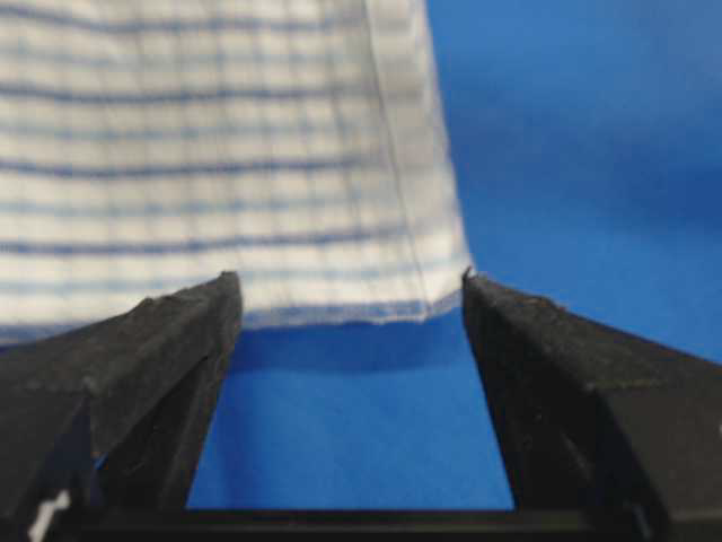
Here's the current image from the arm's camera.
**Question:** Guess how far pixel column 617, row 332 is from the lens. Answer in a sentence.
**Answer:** The depth is 0.117m.

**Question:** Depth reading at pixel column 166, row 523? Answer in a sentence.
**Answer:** I'd say 0.088m.

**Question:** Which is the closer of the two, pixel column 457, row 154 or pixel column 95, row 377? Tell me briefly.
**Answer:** Closer: pixel column 95, row 377

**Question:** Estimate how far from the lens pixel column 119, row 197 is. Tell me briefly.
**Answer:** Somewhere near 0.228m.

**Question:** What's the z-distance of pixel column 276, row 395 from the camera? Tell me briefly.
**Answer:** About 0.216m from the camera.

